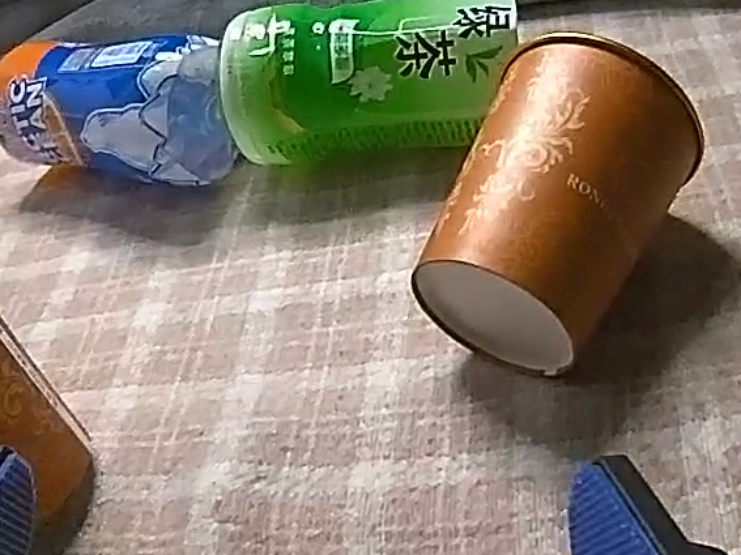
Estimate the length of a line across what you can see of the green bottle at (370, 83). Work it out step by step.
Physical size ≈ 5.6 cm
Edge pixels: (363, 1), (376, 148)
Size in pixels = √((376 - 363)² + (148 - 1)²) = 148 px
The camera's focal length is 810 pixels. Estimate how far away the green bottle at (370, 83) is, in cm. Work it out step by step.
Depth = focal length × physical size / size in pixels = 810 × 5.6 / 148 = 30.6 cm
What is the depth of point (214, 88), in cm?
31.5
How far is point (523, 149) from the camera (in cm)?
21.0
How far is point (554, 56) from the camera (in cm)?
22.3
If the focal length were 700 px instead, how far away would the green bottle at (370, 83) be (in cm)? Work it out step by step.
Depth = focal length × physical size / size in pixels = 700 × 5.6 / 148 = 26.5 cm
